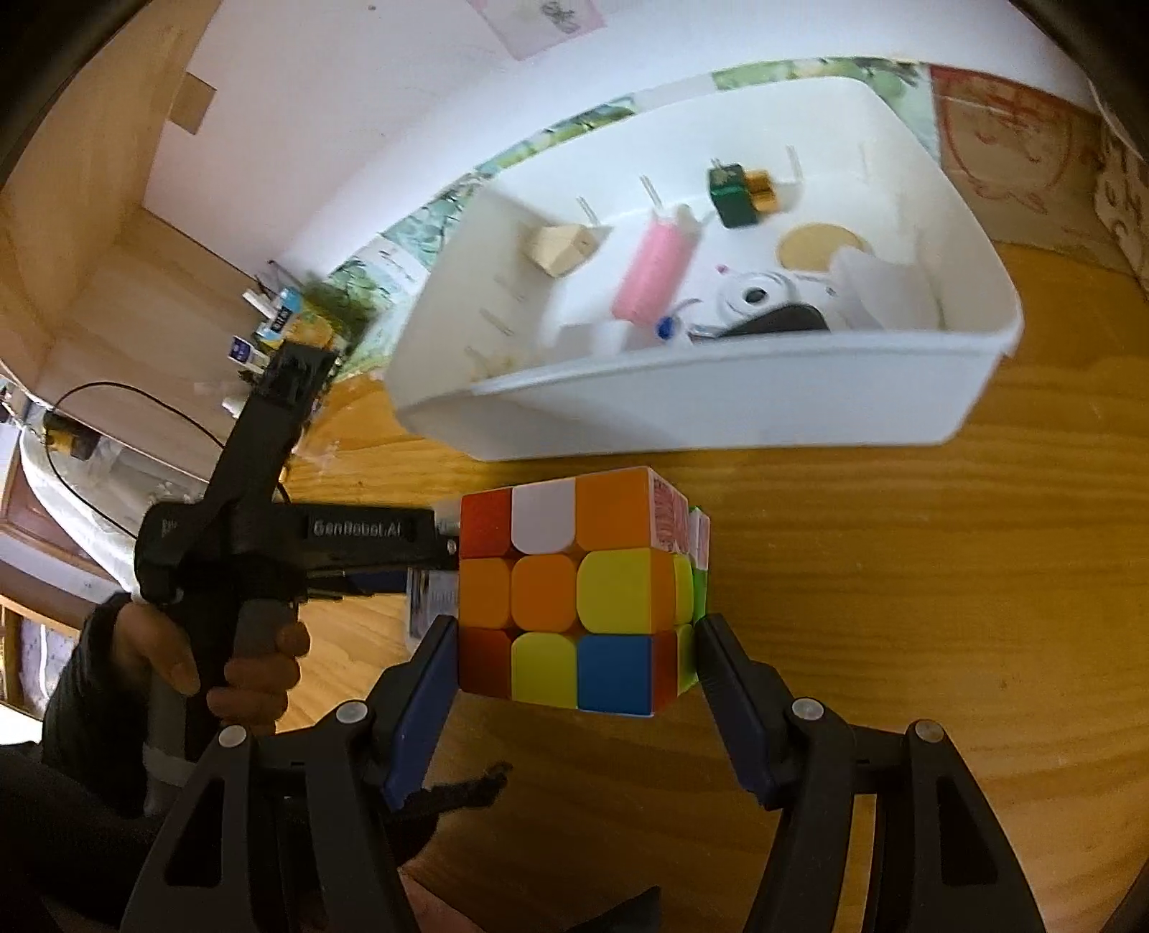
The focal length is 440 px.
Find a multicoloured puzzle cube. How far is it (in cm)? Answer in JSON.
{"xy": [574, 596], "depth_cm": 10.0}
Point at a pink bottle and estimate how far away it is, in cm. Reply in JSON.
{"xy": [652, 271], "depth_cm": 25.0}
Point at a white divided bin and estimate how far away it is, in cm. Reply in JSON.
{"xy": [717, 401], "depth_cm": 16.2}
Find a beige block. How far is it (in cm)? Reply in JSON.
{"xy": [564, 248], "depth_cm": 30.4}
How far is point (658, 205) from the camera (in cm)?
29.5
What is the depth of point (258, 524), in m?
0.129
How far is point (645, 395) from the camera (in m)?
0.167
